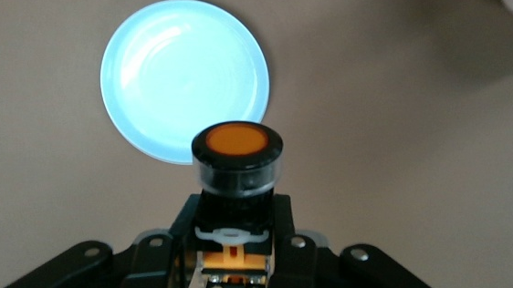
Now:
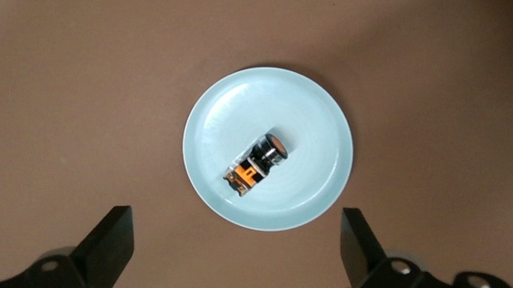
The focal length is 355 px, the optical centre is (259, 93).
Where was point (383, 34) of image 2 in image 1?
out of view
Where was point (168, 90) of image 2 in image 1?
[85, 21]
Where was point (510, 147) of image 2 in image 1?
[408, 86]
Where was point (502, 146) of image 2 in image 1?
[401, 85]
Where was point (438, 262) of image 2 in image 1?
[343, 190]
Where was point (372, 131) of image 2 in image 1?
[289, 69]
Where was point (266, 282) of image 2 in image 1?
hidden
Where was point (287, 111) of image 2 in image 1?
[209, 47]
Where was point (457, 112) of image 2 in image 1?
[365, 53]
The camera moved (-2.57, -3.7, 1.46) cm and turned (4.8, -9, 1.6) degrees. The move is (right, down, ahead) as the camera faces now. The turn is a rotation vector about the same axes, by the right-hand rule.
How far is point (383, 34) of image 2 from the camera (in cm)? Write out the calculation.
In image 1: out of view, so can't triangulate
Estimated depth ≈ 36.9 cm
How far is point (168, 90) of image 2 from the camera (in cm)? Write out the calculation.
In image 1: (85, 21)
Lens distortion: small
Without the rotation = (85, 21) rotated by (-4.8, 9, -1.6) degrees = (150, 59)
Disparity in y = 59 − 90 = -31 px
Pixels from centre = 59 − 93 = -34 px
Depth = (focal length × move down − pixels from centre × move ahead) / disparity = (355 × (-3.7) − (-34) × 1.46) / (-31) = (-1313.5 − (-49.64)) / (-31) = -1263.86 / (-31) = 40.8 cm
